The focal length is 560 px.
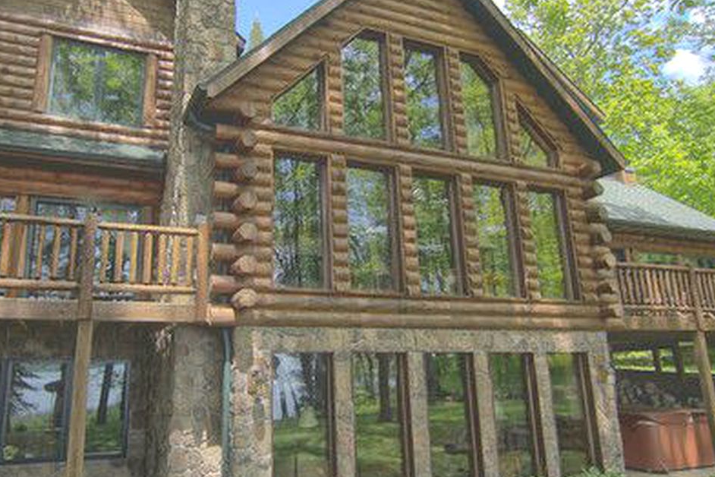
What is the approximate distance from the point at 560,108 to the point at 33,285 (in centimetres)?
1118

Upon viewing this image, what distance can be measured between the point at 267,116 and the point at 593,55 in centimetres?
2545

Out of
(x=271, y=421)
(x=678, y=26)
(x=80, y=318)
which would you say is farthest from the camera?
(x=678, y=26)

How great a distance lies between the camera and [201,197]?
31.1ft

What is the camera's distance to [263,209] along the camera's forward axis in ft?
29.9

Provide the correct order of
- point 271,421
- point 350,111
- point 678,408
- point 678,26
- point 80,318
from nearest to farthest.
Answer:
point 80,318 → point 271,421 → point 350,111 → point 678,408 → point 678,26

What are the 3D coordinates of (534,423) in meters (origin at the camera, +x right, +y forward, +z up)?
(3.32, 11.14, -3.51)

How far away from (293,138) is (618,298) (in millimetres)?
7846

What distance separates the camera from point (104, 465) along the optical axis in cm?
1009

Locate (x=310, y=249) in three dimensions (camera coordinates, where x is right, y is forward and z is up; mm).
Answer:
(-846, 9748, -189)

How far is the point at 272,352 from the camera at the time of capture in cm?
882

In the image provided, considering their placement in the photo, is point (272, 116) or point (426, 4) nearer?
point (272, 116)

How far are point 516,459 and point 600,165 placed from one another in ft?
22.1

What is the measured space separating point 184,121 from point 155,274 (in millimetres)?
2829

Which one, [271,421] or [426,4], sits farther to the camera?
[426,4]

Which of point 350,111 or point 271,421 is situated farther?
point 350,111

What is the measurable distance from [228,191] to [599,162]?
8.77 meters

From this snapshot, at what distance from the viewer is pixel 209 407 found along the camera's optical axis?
8627 millimetres

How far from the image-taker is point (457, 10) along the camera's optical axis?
12391mm

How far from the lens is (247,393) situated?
27.9 ft

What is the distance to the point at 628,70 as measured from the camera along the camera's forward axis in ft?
94.7

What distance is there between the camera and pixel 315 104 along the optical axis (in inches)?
410

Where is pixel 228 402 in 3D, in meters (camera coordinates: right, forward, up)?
(-2.00, 8.41, -2.51)
